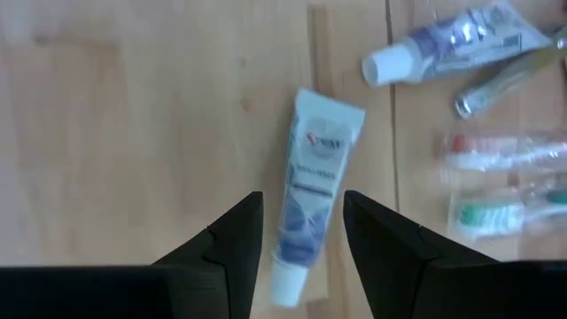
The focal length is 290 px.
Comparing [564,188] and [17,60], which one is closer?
[17,60]

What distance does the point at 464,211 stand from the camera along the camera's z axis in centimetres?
16.5

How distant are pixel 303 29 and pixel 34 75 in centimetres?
12.0

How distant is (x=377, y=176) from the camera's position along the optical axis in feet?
0.518

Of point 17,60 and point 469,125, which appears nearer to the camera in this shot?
point 17,60

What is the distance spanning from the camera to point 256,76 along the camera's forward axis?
13.9 centimetres

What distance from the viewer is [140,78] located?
12.8 centimetres

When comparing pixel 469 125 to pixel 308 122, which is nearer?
pixel 308 122

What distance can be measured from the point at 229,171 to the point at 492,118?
0.513ft

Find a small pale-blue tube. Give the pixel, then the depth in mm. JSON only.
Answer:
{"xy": [310, 199], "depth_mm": 135}

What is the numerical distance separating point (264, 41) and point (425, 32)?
0.254 ft

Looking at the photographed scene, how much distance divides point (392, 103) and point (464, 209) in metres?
0.076

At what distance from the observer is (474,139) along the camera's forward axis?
0.553 ft

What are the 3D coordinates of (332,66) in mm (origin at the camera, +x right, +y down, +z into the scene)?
(26, -47, 146)

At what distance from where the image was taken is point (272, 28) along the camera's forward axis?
5.44 inches

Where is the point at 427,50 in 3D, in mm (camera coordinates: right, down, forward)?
(68, -51, 134)

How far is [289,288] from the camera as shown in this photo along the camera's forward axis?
5.20 inches

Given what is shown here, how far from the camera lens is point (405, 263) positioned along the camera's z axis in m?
0.065
